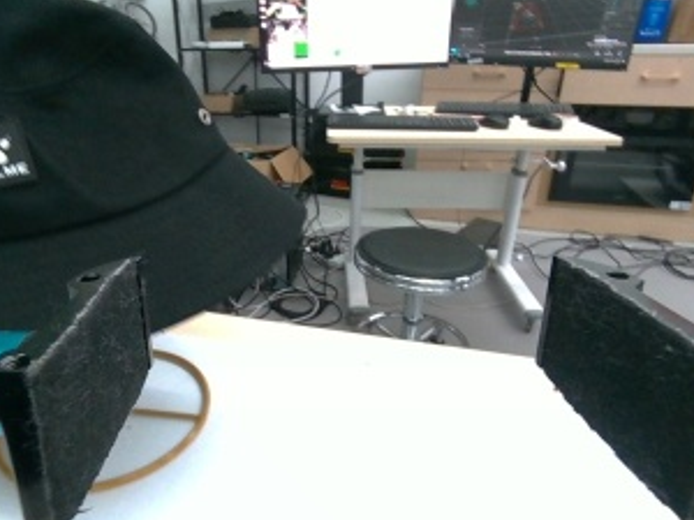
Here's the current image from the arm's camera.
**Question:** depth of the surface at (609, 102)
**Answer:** 232.9 cm

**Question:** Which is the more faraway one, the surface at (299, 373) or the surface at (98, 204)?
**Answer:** the surface at (299, 373)

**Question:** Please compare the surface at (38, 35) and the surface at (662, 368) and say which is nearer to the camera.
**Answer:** the surface at (662, 368)

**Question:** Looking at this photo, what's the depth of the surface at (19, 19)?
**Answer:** 23.6 cm

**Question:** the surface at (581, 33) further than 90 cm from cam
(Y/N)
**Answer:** Y

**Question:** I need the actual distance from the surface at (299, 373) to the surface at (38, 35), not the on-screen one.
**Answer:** 31.3 cm

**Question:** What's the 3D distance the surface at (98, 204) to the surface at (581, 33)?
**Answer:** 180.1 cm

